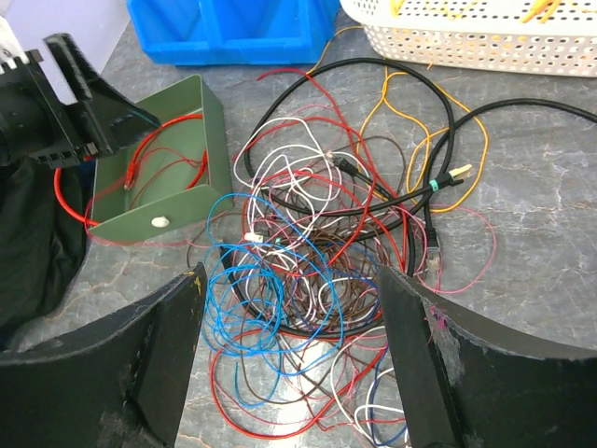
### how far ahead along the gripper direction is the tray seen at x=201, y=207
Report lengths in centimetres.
23.9

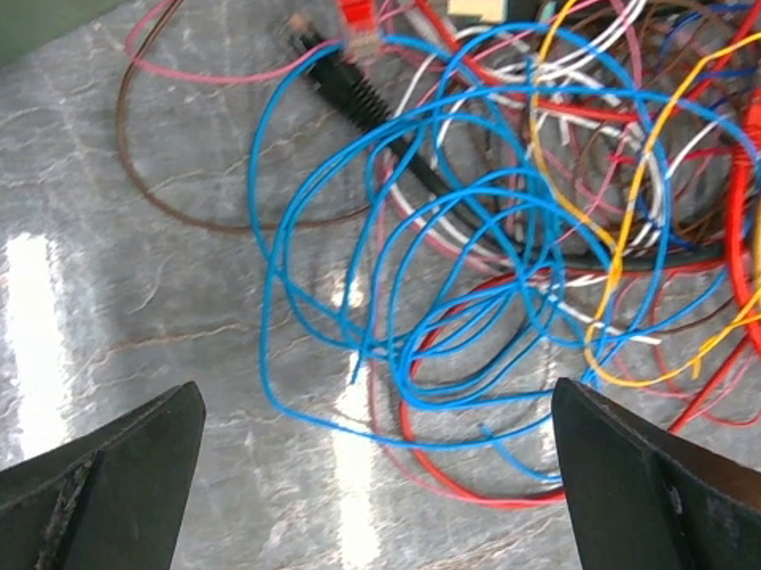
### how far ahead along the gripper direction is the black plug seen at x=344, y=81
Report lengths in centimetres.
10.5

